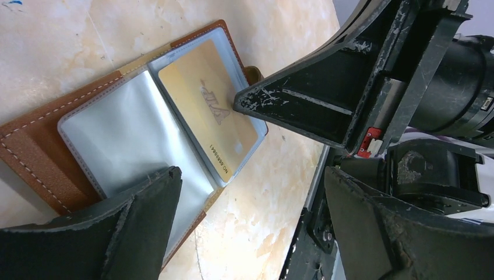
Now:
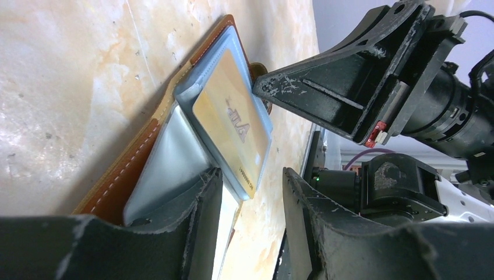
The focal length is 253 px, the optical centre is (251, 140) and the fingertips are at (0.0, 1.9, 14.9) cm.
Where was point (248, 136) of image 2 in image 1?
[226, 122]
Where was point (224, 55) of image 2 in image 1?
[204, 42]
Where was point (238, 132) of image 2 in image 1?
[213, 113]
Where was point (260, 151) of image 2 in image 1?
[242, 141]
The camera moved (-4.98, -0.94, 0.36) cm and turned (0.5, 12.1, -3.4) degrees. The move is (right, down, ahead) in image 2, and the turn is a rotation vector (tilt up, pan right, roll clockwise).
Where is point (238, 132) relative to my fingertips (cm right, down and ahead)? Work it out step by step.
Match in image 1: (213, 113)
Lens distortion: small
Without the rotation = (213, 113) rotated by (-0.5, -12.1, 3.4) degrees = (158, 110)
Disparity in x = 158 − 238 = -80 px
Pixels from centre = 158 − 251 = -93 px
Depth = (focal length × move right − pixels from centre × move ahead) ÷ disparity = (253 × (-4.98) − (-93) × 0.36) ÷ (-80) = (-1259.94 − (-33.48)) ÷ (-80) = -1226.46 ÷ (-80) = 15.3 cm
Right of the camera = (x − centre x) × depth ÷ focal length = (238 − 251) × 15.3 ÷ 253 = -0.8 cm
Down from the camera = (y − centre y) × depth ÷ focal length = (132 − 140) × 15.3 ÷ 253 = -0.5 cm
Offset = (right, down, depth) − fingertips = (-0.8, -0.5, 15.3) − (0.0, 1.9, 14.9) = (-0.8, -2.4, 0.4) cm
Between the fingers? no
